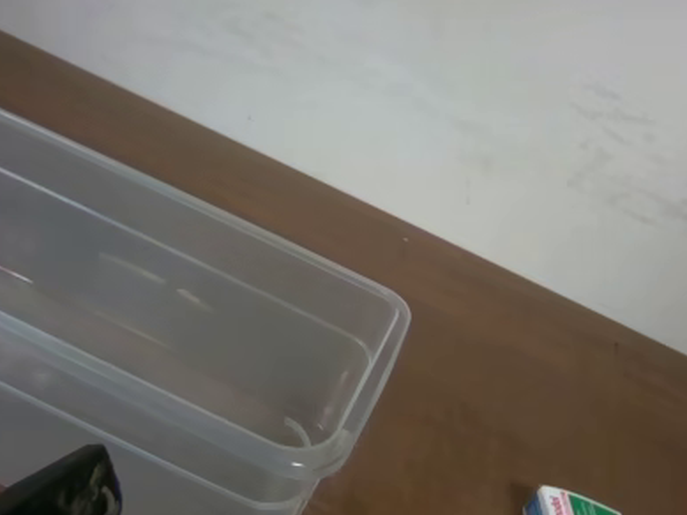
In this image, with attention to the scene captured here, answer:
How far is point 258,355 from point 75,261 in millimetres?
123

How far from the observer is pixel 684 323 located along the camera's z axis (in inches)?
23.27

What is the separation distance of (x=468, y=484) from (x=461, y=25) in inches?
16.72

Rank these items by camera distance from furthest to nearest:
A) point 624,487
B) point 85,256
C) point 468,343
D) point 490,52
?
point 490,52, point 468,343, point 624,487, point 85,256

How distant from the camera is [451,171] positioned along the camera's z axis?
1.998 ft

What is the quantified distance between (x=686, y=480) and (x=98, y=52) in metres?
0.75

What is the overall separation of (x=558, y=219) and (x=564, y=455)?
281mm

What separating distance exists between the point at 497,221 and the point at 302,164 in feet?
0.75

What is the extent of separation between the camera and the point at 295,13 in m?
0.61

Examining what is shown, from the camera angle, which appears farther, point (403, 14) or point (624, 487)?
point (403, 14)

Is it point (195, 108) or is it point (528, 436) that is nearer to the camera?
point (528, 436)

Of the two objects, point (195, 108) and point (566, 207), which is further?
point (195, 108)

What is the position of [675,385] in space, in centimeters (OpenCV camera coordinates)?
(32.4, 12.5, 53.0)

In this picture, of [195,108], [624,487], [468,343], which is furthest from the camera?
[195,108]

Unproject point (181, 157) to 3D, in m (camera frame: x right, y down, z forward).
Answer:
(-0.162, -0.100, 0.594)

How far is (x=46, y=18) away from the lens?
0.71 m

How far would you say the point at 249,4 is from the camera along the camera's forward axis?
2.038 feet

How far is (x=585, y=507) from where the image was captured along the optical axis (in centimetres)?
30.4

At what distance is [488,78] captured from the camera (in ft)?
1.84

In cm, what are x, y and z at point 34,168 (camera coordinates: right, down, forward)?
(-17.1, -4.9, 33.3)

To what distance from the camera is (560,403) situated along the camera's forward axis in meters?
0.44

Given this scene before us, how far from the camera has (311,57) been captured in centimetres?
61.7

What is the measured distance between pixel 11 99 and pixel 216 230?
39.8 centimetres
